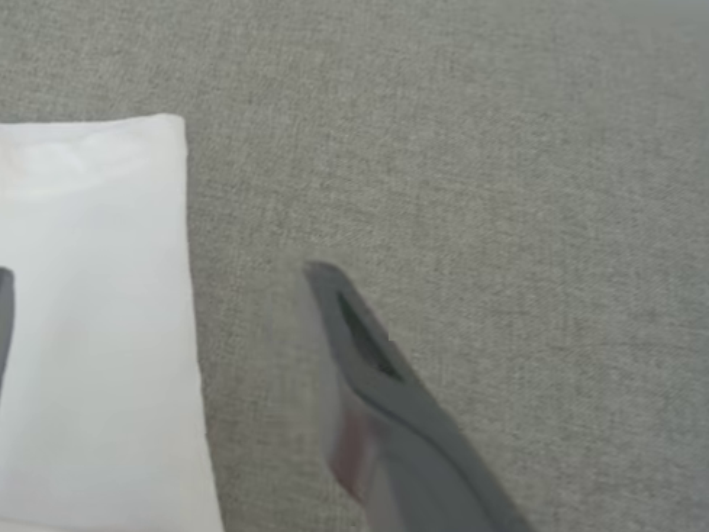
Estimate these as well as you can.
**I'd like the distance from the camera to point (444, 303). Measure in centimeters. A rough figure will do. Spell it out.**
nineteen centimetres

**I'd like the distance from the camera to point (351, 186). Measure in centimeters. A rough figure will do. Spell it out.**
twenty centimetres

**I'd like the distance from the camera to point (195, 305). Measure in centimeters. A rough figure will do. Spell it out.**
seventeen centimetres

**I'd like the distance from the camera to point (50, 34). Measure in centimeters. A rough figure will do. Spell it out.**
twenty centimetres

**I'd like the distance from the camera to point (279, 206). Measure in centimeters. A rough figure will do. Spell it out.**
nineteen centimetres

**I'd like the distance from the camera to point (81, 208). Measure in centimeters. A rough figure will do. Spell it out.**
seventeen centimetres

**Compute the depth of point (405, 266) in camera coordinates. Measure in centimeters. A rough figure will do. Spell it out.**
twenty centimetres

